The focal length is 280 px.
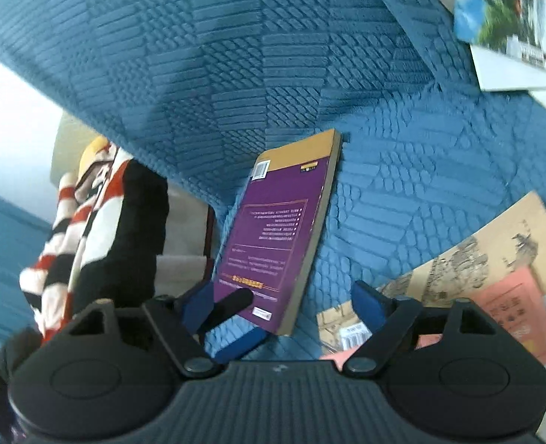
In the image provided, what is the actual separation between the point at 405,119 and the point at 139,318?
242 millimetres

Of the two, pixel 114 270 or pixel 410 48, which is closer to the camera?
pixel 410 48

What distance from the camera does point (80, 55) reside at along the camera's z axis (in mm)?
210

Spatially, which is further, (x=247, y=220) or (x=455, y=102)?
(x=247, y=220)

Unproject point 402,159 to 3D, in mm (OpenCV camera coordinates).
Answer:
(106, -52, 208)

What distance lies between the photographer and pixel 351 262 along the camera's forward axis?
20.9 centimetres

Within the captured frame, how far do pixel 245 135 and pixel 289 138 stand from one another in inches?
1.94

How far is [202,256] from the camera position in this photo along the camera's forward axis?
0.370 meters

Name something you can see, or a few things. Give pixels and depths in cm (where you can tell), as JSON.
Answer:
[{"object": "photo-covered book", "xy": [508, 36]}, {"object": "pink booklet", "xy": [512, 308], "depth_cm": 9.6}, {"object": "tan illustrated book", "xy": [481, 249], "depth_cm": 12.6}]

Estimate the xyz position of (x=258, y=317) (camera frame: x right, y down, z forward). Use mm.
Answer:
(-14, 87, 245)

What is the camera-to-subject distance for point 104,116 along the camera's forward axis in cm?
27.5

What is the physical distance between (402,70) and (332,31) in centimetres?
6.9

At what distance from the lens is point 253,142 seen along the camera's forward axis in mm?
311

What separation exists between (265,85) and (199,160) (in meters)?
0.133

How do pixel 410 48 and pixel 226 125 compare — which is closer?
pixel 410 48

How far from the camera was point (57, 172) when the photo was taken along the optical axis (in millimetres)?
1561

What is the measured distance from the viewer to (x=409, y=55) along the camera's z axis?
18.3 cm

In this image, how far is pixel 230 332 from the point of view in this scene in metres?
0.287
